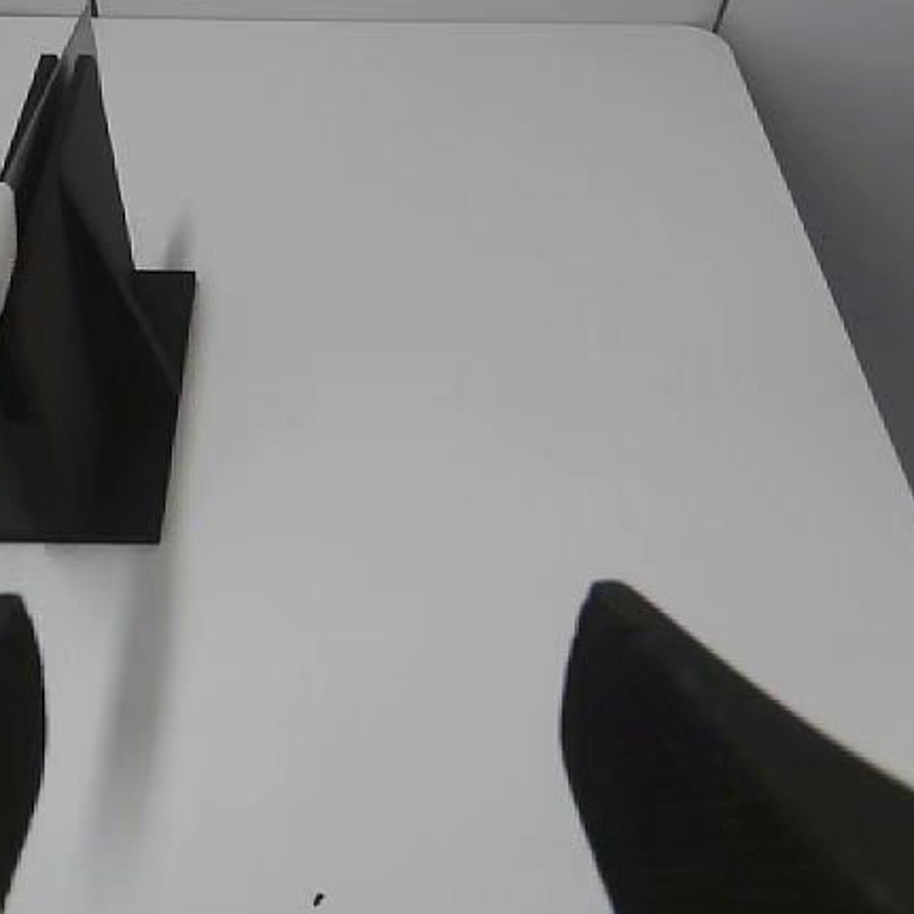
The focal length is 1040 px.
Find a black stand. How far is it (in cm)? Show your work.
Location: (83, 380)
Edge pixels: (64, 542), (110, 144)
Apparent span = sqrt((110 - 64)^2 + (542 - 144)^2) = 401 px
Real span: about 16.9 cm
Distance = focal length * real span / apparent span = 1040 * 16.9 / 401 = 43.8 cm
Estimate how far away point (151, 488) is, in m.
0.421
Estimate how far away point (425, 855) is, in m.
0.337
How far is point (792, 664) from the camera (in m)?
0.377
